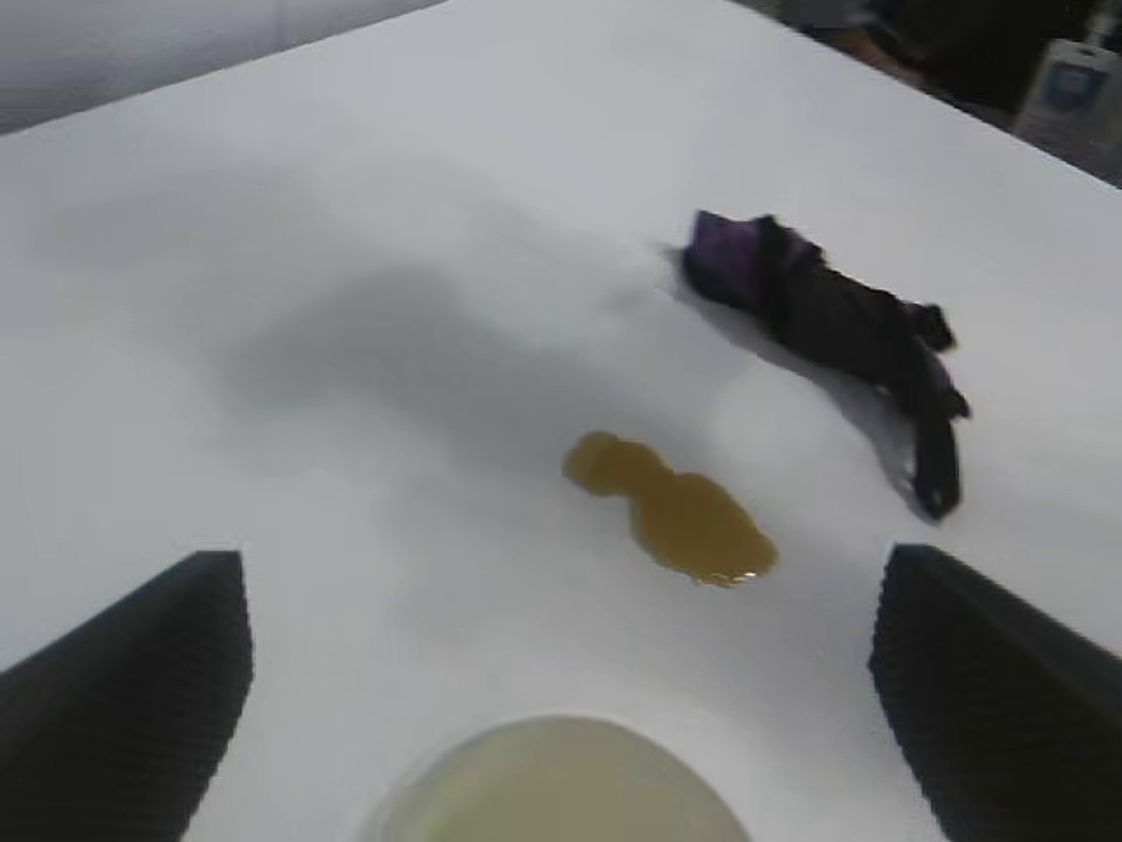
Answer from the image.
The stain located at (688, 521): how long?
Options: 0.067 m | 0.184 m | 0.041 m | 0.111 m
0.067 m
